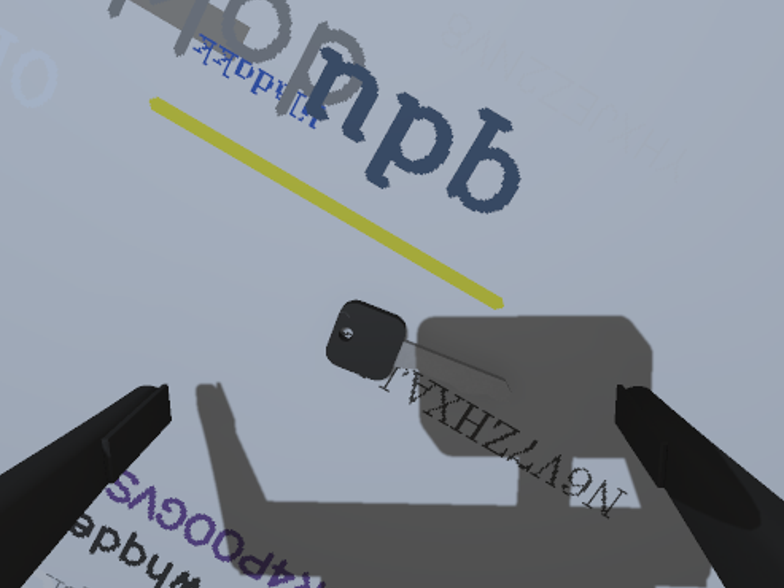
* **side shift to align with pixel column 767, row 83:** 9.2 centimetres to the right.
* **pixel column 767, row 83 depth:** 12.3 centimetres.
* **fingertip-to-pixel column 229, row 213 lateral offset:** 4.5 centimetres to the left.
